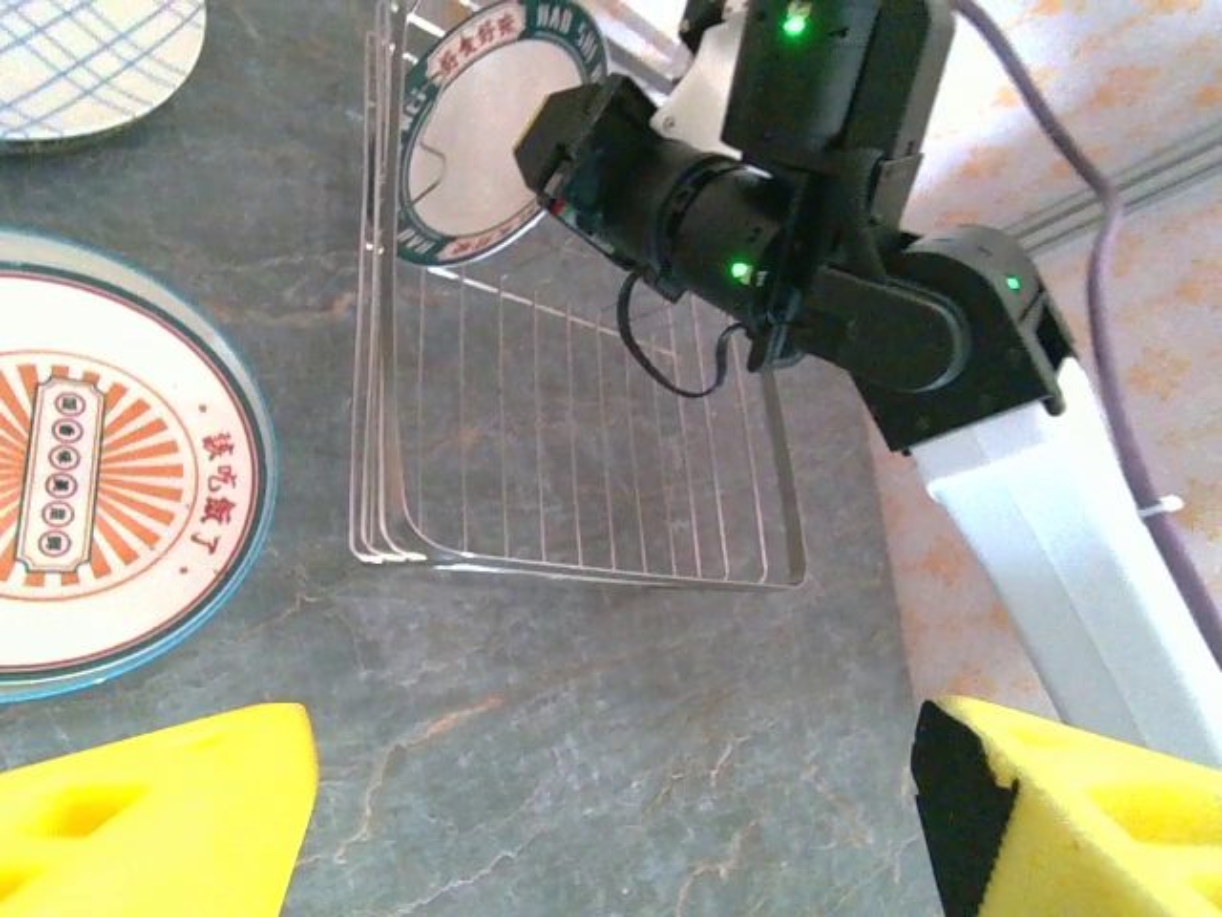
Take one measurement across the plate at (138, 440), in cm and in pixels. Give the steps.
True size ≈ 18.5 cm
Edge pixels: (138, 272), (138, 663)
Size in the image = 663 − 272 = 391 px
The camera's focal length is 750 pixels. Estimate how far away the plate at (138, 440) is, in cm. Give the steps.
Depth = focal length × true size ÷ size in the image = 750 × 18.5 ÷ 391 = 35.5 cm
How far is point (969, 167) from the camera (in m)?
0.770
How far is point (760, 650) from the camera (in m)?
0.640
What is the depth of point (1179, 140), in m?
0.743
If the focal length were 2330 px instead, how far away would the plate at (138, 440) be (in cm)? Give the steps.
Depth = focal length × true size ÷ size in the image = 2330 × 18.5 ÷ 391 = 110.2 cm
